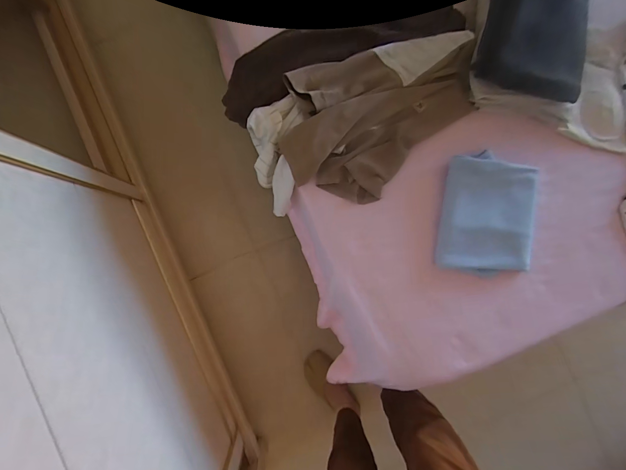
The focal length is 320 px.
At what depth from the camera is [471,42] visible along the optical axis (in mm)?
558

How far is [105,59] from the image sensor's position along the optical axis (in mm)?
972

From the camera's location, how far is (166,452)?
1.775 ft

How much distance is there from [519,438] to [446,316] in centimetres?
95.4

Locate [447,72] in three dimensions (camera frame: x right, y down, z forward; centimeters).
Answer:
(23.6, -28.5, 56.8)

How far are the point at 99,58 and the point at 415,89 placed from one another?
94.1 centimetres

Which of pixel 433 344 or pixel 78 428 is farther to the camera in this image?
pixel 433 344

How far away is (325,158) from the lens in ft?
1.806

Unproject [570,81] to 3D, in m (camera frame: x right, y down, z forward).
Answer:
(0.418, -0.250, 0.527)

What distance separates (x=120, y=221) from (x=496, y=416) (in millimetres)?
1391

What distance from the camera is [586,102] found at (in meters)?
0.598

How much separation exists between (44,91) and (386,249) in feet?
4.330

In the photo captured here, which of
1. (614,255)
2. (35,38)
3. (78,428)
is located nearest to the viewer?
(78,428)

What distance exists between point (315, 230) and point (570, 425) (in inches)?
45.59

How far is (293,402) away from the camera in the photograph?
40.31 inches

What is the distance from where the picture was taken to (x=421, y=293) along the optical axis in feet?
1.892

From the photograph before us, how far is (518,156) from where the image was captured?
58.9 centimetres

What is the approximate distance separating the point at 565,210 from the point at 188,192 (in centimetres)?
91.4

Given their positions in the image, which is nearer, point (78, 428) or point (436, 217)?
point (78, 428)

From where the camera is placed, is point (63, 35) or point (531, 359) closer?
point (63, 35)

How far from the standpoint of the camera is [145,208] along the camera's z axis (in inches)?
34.81

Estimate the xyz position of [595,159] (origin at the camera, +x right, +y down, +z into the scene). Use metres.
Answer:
(0.515, -0.139, 0.592)

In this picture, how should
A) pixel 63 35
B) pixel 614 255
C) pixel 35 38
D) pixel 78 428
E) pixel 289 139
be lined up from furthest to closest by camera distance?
pixel 35 38, pixel 63 35, pixel 614 255, pixel 289 139, pixel 78 428
